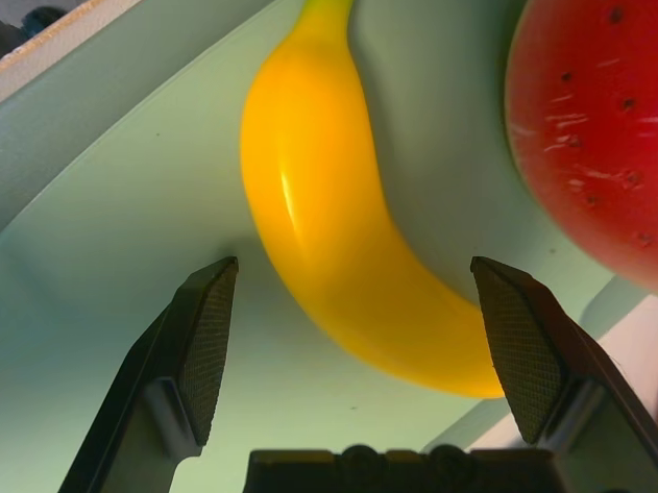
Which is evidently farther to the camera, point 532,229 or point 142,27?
point 532,229

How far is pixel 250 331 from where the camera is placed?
143 millimetres

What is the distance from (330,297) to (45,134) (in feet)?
0.292

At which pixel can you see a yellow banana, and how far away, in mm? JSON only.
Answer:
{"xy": [327, 227], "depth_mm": 119}

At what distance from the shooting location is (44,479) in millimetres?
141

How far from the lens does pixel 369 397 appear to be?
0.170m

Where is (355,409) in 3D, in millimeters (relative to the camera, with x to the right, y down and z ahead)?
(11, 67, 170)

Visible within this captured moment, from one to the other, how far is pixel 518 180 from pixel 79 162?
0.477 ft

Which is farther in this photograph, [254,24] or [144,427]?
[254,24]

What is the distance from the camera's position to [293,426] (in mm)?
164

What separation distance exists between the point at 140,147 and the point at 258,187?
0.111ft

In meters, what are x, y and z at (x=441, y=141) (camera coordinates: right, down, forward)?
(0.038, -0.035, 0.139)

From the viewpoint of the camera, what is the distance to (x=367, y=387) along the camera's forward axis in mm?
168

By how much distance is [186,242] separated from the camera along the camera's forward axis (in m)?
0.125

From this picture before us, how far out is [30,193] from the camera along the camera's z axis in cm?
10.9

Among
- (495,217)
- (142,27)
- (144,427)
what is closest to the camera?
(144,427)

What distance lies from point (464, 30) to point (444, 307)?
0.091 m

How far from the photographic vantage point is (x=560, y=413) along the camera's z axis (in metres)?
0.082
